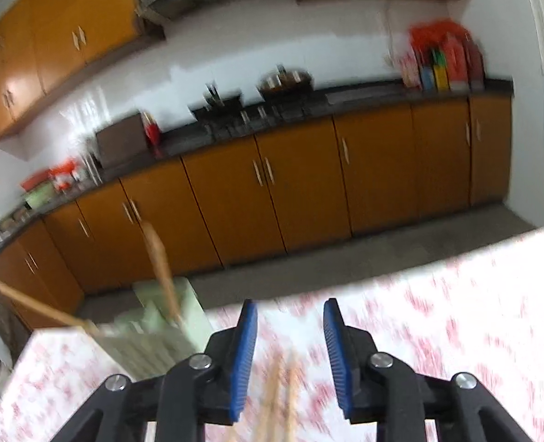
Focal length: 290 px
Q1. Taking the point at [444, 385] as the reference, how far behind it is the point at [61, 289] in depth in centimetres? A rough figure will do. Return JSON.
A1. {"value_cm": 139}

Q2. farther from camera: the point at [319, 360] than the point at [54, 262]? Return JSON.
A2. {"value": false}

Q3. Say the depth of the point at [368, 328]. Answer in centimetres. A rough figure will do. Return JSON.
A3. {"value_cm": 34}

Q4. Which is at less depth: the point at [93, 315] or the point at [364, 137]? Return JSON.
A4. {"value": "point at [364, 137]"}

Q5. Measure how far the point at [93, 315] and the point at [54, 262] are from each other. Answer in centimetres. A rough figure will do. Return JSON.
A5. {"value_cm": 45}

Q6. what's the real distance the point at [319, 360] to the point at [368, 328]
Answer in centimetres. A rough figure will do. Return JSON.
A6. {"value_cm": 8}

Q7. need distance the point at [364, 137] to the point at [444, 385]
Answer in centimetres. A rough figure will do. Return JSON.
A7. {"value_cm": 135}

